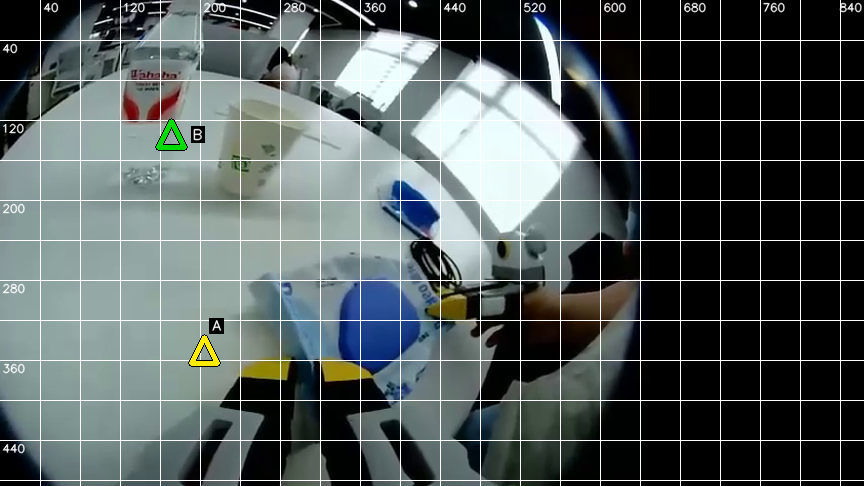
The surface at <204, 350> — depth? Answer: Approximately 4.1 inches.
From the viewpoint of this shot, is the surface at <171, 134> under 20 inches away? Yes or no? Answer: Yes.
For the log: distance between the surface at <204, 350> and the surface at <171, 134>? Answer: Approximately 10.1 inches.
